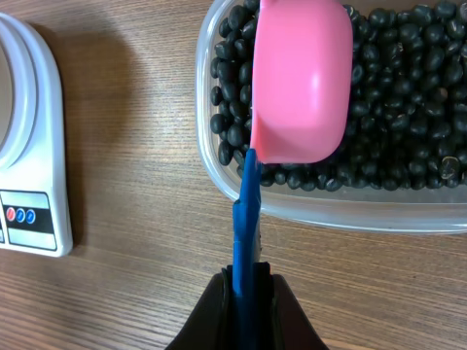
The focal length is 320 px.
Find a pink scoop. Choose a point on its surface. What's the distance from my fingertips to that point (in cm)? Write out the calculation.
Where the fingertips would meet: at (249, 290), depth: about 9.5 cm
Pink scoop: at (305, 33), depth: about 11.6 cm
Ahead = object depth - fingertip depth = 11.6 - 9.5 = 2.1 cm
Right of the fingertips: about 2.0 cm
Down from the fingertips: about -8.7 cm
Straight-line distance = sqrt(ahead^2 + right^2 + down^2) = sqrt(2.1^2 + 2.0^2 + (-8.7)^2) = 9.2 cm
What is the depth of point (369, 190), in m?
0.165
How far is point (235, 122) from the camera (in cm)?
15.4
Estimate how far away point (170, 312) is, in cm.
26.3
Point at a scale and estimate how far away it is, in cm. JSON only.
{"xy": [8, 195], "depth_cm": 29.0}
